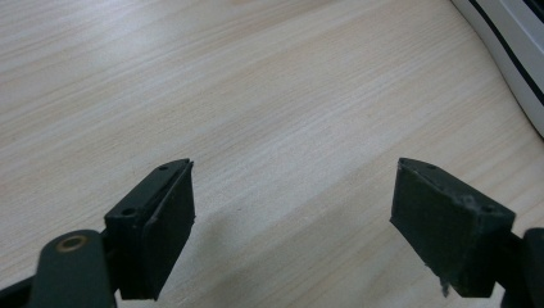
Q1. i need the depth for the point at (223, 181)
Give it in centimetres.
A1. Approximately 14.2 cm

Q2. how far is it the point at (89, 105) to the point at (180, 153)
Give it in centimetres.
A2. Approximately 6.0 cm

Q3. distance camera the point at (89, 105)
Give it in centimetres.
A3. Approximately 15.5 cm

Q4. Which has more distance from the camera: the point at (447, 118) or the point at (284, 249)?
A4. The point at (447, 118)

